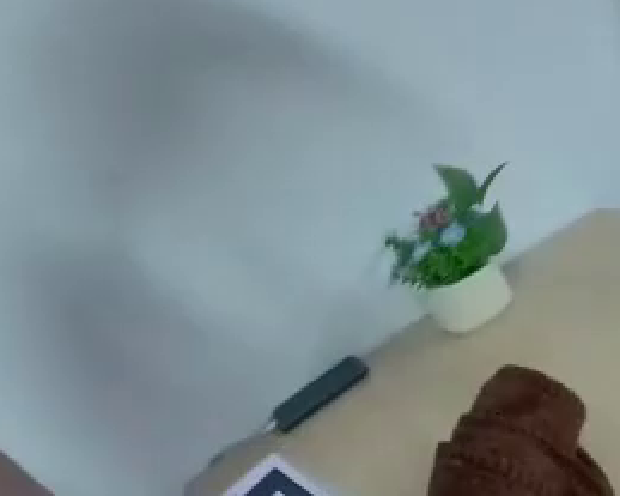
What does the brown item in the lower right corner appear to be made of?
It appears to be made of soft, fuzzy fabric.

For the surface at column 539, row 121 and the surface at column 321, row 317, whose distance to the camera is larger? Answer in a sentence.
Of the surface at column 539, row 121 and the surface at column 321, row 317, the one sitting further away is the surface at column 539, row 121.

Along the viewing direction, how far away is the surface at column 341, row 135? Answer in a sentence.
The distance from the camera to the surface at column 341, row 135 is 0.59 metres.

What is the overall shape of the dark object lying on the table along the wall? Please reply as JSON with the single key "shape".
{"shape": "elongated rectangular bar"}

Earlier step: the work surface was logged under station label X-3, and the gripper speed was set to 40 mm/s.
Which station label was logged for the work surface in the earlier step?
X-3

For this image, determine the depth of the rust-brown cloth at column 513, row 466. Answer in a sentence.
From the viewpoint of this photo, the rust-brown cloth at column 513, row 466 is 0.07 metres away.

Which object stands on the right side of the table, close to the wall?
A potted plant with flowers

Depth of the surface at column 432, row 310 from the viewer? Answer in a sentence.
The surface at column 432, row 310 lies at roughly 0.52 metres from the camera.

